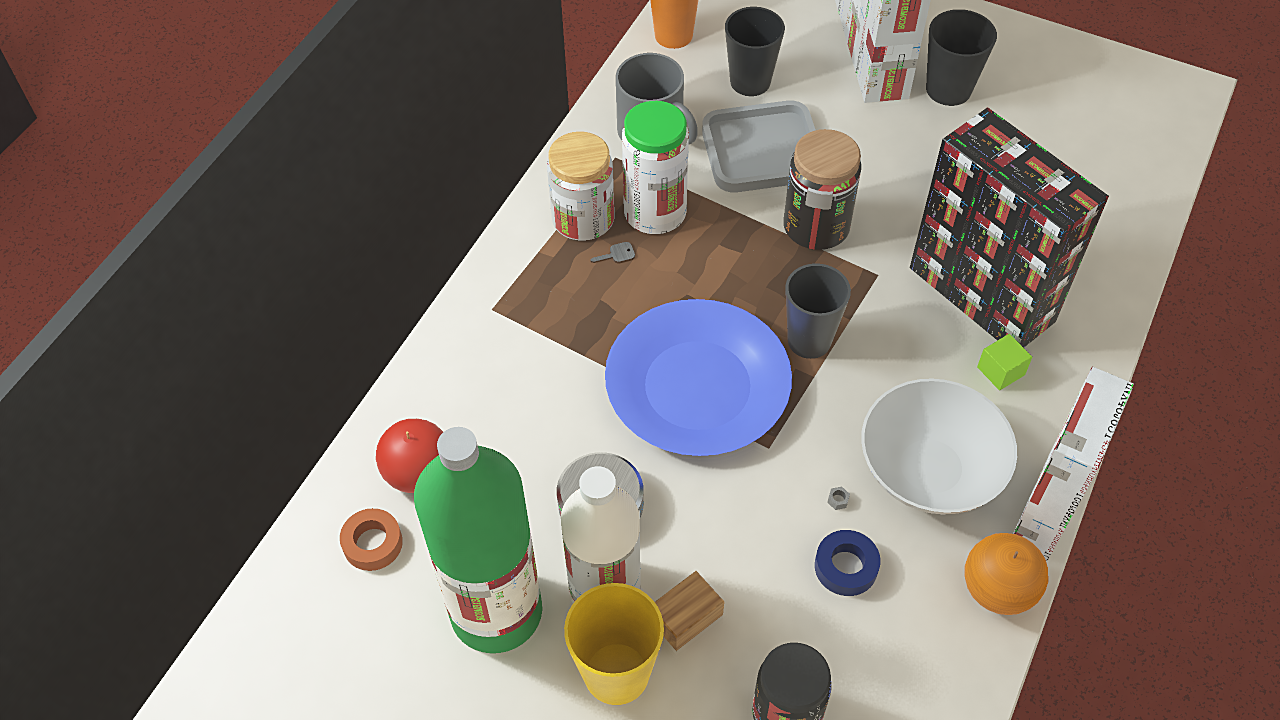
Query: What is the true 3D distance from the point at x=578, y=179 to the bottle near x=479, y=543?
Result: 0.5 m
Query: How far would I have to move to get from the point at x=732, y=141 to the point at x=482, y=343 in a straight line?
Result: 0.4 m
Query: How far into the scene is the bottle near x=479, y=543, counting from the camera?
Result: 1.1 m
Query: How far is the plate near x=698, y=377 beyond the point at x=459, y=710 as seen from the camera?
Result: 0.2 m
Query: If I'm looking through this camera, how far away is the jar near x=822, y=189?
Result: 1.4 m
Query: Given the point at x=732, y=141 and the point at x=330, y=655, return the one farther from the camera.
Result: The point at x=732, y=141
